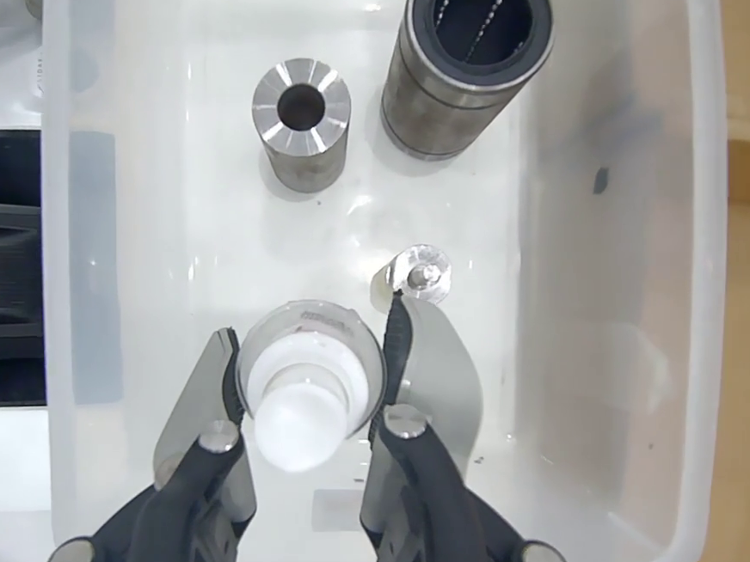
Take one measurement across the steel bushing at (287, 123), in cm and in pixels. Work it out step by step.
Physical span ≈ 3.6 cm
Opposite edges: (253, 119), (347, 130)
Apparent span = √((347 − 253)² + (130 − 119)²) = 95 px
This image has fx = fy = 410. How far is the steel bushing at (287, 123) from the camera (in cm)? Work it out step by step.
Distance from the camera = focal length × physical span ÷ apparent span = 410 × 3.6 ÷ 95 = 15.5 cm
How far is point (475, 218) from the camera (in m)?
0.205
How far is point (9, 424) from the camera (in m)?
0.446
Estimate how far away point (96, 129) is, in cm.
12.8
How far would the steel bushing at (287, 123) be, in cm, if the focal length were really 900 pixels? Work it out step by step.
Distance from the camera = focal length × physical span ÷ apparent span = 900 × 3.6 ÷ 95 = 34.1 cm
